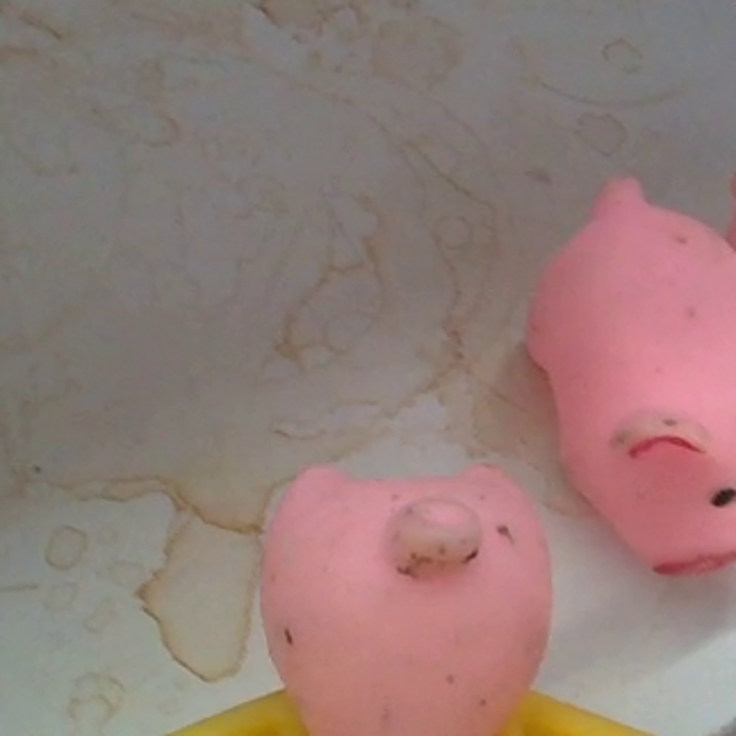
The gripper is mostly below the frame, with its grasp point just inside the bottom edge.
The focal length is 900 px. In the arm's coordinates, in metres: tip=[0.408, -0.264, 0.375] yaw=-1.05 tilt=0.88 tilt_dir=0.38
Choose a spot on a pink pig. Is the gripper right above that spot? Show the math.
Pink pig: pixel (406, 643)
Spot straight below the gripper: (400, 731)
Gap right in the picture ≈ -0.004 m
Gap up in the picture ≈ 0.006 m
Picture right, in the arm's axes = (cos(yaw), sin(yaw)) = (cos(-1.05), sin(-1.05)) = (0.498, -0.867)
Picture up, in the arm's axes = (-sin(yaw), cos(yaw)) = (0.867, 0.498)
Move = gap right · picture right + gap up · picture up = -0.004 · (0.498, -0.867) + 0.006 · (0.867, 0.498) = (0.003, 0.006) m
New position = tip + move = (0.408, -0.264) + (0.003, 0.006) = (0.411, -0.258) m
Distance to move = √(0.003² + 0.006²) = 0.007 m
Lined up (within 0.02 m)? 0.007 < 0.02, so yes
